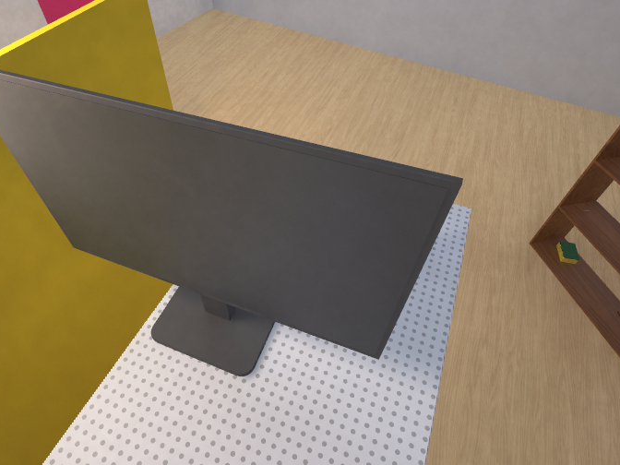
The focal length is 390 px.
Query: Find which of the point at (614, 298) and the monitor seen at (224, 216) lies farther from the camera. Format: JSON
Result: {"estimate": "point at (614, 298)"}
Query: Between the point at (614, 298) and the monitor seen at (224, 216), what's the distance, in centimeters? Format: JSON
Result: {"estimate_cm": 213.6}
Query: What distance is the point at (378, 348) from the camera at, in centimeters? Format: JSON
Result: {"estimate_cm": 61.7}
